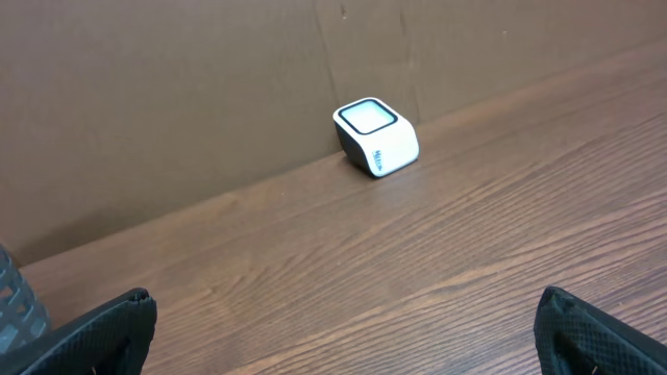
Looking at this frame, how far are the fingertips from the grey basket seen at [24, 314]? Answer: approximately 41.4 centimetres
